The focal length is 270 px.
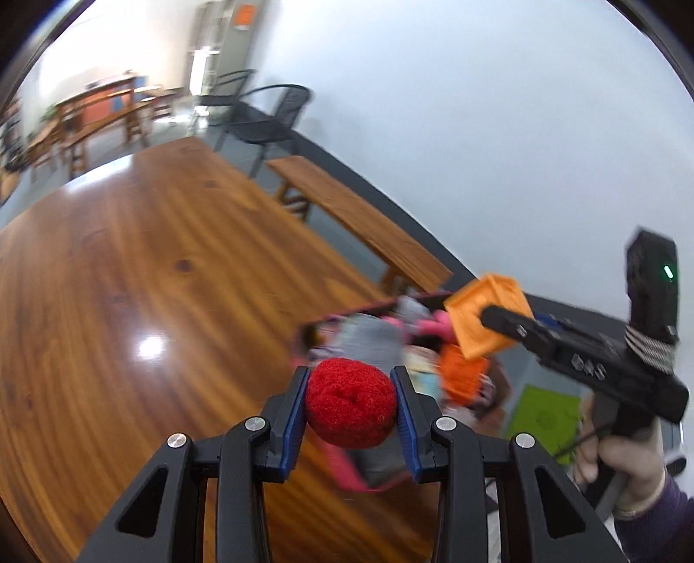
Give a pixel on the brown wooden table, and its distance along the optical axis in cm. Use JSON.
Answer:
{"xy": [130, 281], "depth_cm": 26.5}

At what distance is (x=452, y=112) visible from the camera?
111.1 cm

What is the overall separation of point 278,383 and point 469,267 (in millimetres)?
1491

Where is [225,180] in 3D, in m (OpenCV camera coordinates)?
(-0.251, -0.246, 0.448)

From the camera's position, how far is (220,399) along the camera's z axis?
0.236 meters

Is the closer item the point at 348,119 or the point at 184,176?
the point at 184,176

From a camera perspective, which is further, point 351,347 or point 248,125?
point 248,125

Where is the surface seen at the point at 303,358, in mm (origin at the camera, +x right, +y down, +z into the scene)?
(-44, 50, 241)

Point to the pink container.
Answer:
(347, 470)

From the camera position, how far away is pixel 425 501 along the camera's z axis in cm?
23.2

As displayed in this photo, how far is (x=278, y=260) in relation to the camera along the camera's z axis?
0.369 meters

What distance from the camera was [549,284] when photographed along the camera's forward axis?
118.9cm

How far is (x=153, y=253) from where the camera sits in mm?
301

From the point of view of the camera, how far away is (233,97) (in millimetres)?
1802

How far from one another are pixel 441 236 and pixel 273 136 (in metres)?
1.252

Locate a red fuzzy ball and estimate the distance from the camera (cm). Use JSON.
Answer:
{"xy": [349, 407], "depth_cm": 9.0}

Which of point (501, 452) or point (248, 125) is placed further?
point (248, 125)

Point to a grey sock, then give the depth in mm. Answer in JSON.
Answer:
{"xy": [373, 342], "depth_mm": 214}

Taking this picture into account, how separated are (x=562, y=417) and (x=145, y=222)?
3.969ft

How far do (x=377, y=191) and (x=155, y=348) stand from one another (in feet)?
5.625

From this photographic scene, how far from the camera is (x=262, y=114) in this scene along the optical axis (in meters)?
2.128
